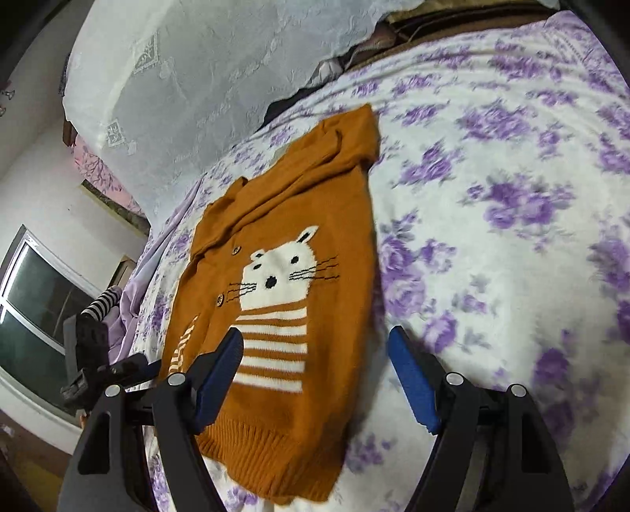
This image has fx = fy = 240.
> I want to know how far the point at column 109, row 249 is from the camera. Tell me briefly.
About 132.7 cm from the camera.
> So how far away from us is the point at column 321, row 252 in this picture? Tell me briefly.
About 16.9 cm.
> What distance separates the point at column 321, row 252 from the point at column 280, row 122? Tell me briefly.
Best guess: 48.3 cm.
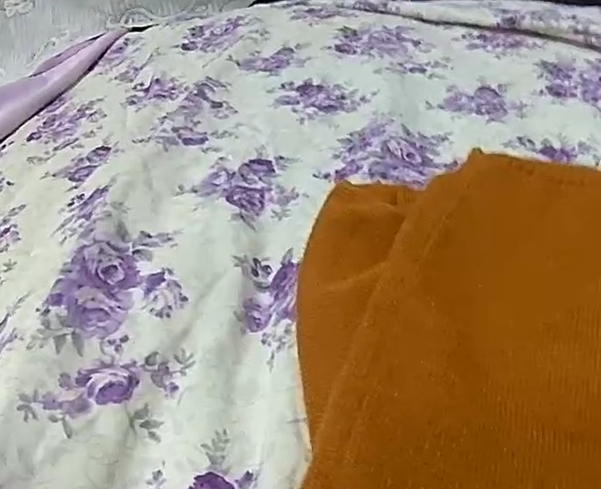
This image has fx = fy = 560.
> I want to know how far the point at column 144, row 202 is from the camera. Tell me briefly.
About 25.5 cm from the camera.
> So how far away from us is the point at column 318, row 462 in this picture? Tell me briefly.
About 11.3 cm.
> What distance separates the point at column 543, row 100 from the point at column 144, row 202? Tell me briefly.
Best guess: 23.4 cm.
